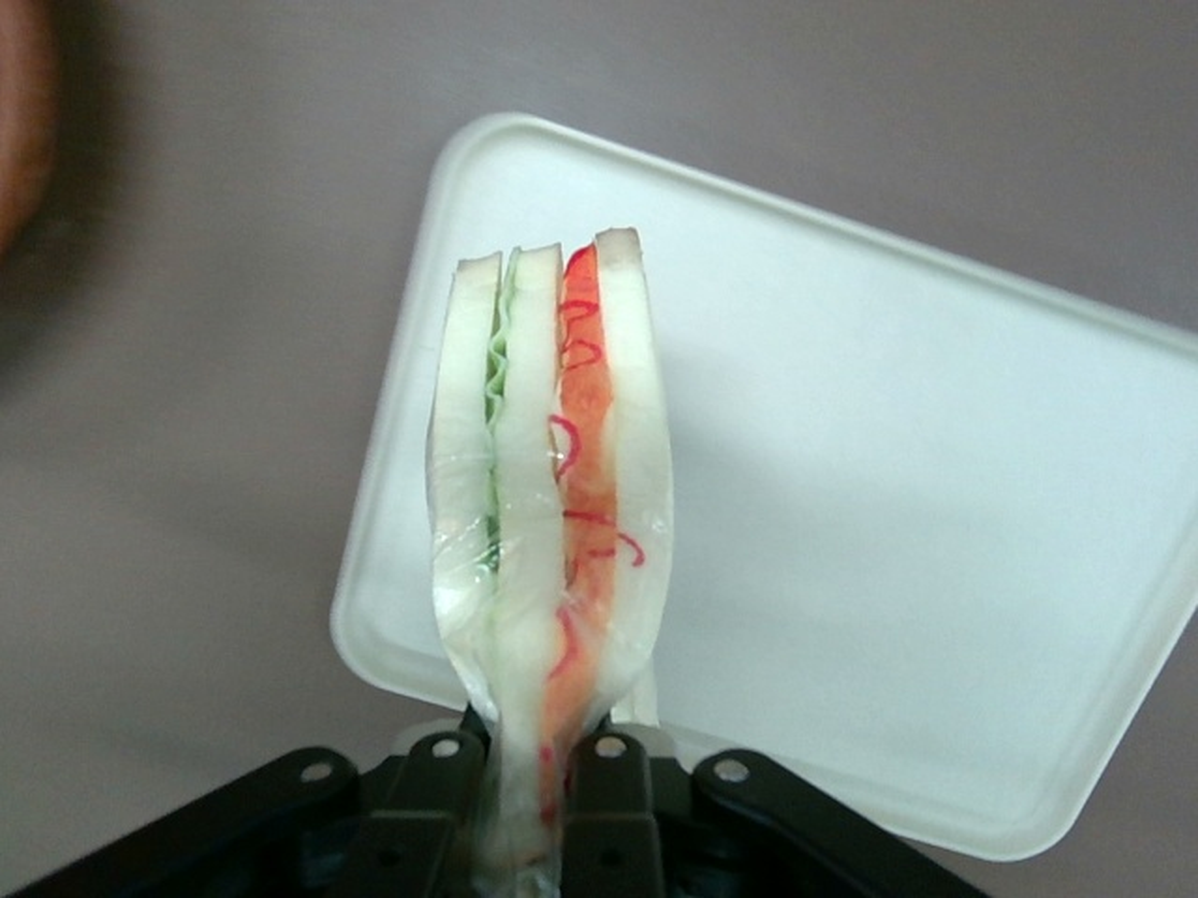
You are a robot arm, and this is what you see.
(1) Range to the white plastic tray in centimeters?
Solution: Around 33.7cm.
